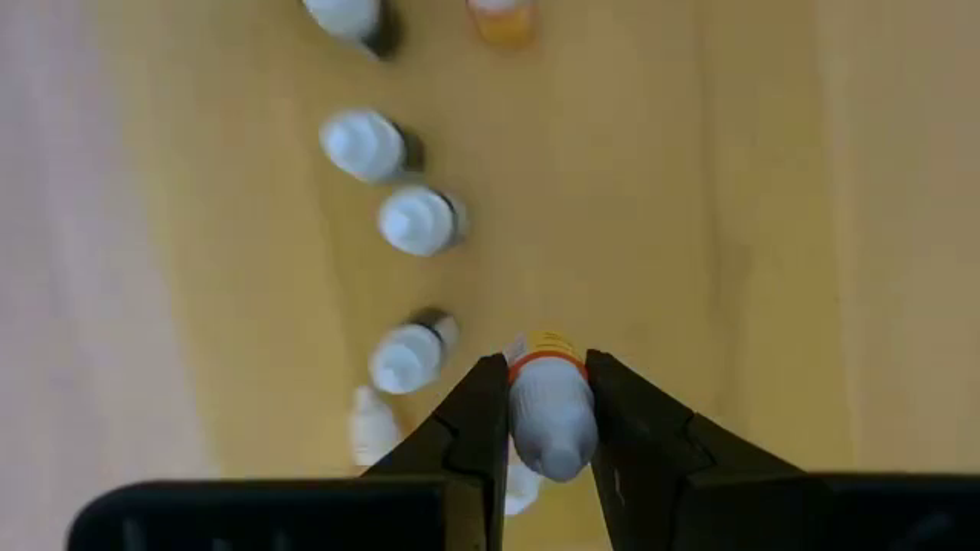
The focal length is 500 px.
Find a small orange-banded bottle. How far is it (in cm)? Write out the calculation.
Pixel: (515, 28)
Opposite edges: (476, 23), (533, 23)
Apparent span = 533 − 476 = 57 px
Real span ≈ 1.7 cm
Depth = focal length × real span / apparent span = 500 × 1.7 / 57 = 14.9 cm
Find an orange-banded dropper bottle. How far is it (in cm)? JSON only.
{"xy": [553, 418], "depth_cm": 8.2}
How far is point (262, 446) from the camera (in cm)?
19.2
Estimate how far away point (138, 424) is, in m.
0.196
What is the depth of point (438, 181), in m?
0.164
